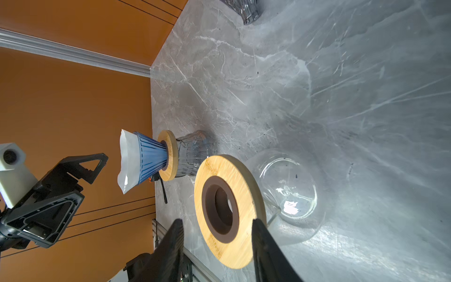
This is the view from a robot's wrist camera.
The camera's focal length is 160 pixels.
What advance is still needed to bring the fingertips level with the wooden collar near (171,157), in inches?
I'd say 7.4 inches.

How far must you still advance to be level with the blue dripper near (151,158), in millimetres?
Looks like 173 millimetres.

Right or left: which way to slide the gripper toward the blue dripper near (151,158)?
Confirmed: left.

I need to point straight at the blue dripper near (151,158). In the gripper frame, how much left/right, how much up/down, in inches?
The alignment correction needed for the blue dripper near (151,158) in the gripper frame is 4.7 inches to the left and 2.8 inches down.

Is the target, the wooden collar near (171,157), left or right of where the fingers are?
Should be left.

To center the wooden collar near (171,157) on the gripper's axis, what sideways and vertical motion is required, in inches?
Shift 3.5 inches to the left and 3.2 inches down.

